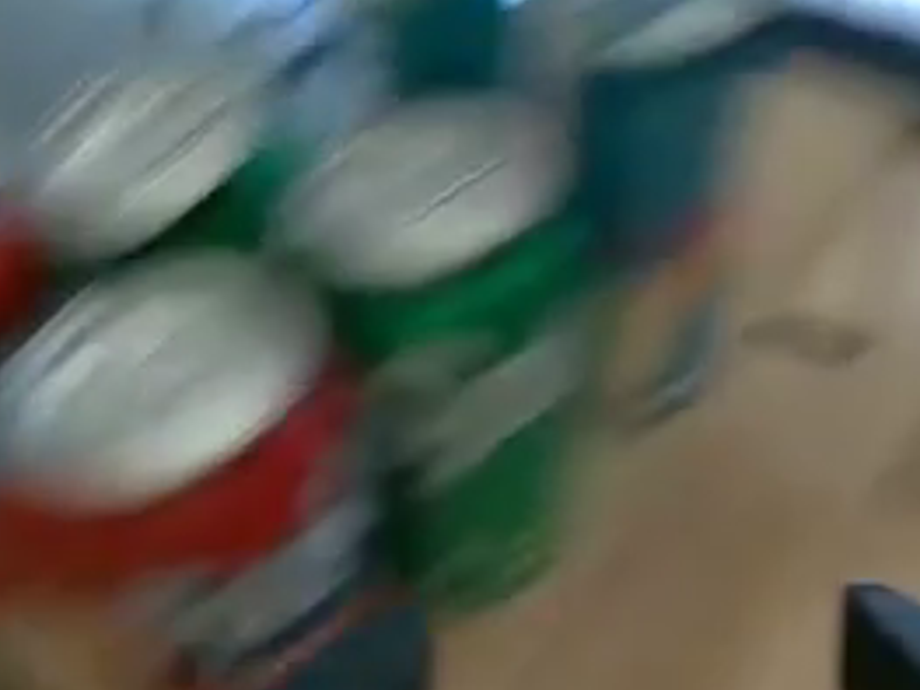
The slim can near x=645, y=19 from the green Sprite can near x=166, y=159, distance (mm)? 116 millimetres
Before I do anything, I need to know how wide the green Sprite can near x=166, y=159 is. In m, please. 0.061 metres
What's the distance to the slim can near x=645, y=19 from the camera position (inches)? 10.6 inches
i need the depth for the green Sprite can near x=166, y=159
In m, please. 0.252 metres
